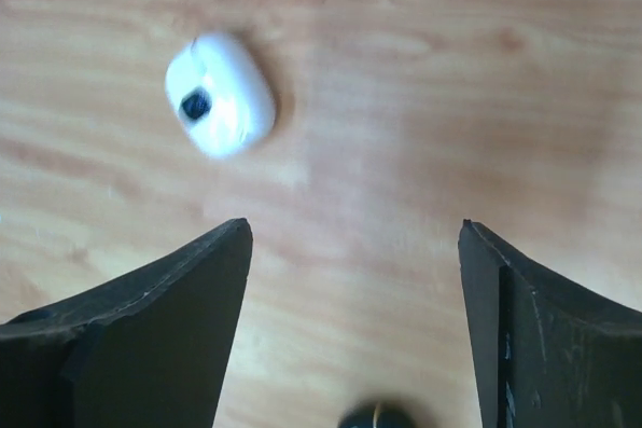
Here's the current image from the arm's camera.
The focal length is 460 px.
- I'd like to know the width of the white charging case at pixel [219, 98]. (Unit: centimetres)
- That'd be about 4.4 cm.
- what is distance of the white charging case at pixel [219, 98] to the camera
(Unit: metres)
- Approximately 0.201 m.
